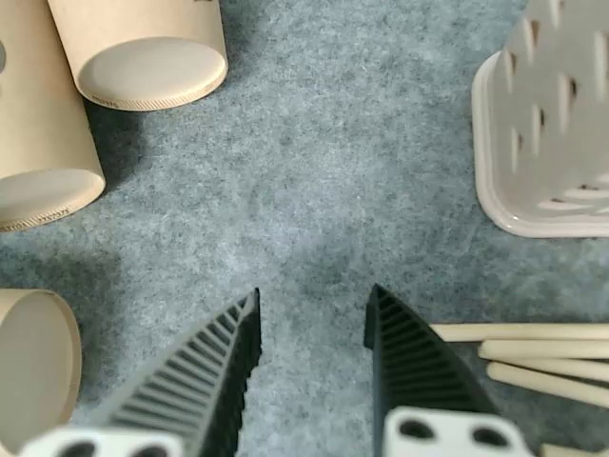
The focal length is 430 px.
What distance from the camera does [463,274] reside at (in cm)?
15.3

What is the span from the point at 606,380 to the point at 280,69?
151 mm

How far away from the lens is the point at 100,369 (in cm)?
16.5

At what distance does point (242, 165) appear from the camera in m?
0.162

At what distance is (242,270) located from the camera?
0.525 feet

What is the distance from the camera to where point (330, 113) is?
0.159m

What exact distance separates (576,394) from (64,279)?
182 mm

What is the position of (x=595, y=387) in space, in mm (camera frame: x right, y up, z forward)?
(93, -50, 134)

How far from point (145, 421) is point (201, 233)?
0.295 feet

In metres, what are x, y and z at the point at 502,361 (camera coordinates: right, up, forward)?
(0.066, -0.043, 0.139)

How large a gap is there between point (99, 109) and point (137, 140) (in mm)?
21

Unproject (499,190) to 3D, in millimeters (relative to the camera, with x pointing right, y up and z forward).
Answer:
(71, 12, 151)

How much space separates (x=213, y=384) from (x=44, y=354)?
0.091 m

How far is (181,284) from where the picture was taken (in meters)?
0.162

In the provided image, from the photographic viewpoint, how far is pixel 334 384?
15.5 cm

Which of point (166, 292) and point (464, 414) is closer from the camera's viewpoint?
point (464, 414)

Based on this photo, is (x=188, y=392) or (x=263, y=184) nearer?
(x=188, y=392)

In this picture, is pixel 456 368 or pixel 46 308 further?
pixel 46 308

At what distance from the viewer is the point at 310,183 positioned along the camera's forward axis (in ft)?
0.520

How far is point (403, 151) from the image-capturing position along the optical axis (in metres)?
0.157
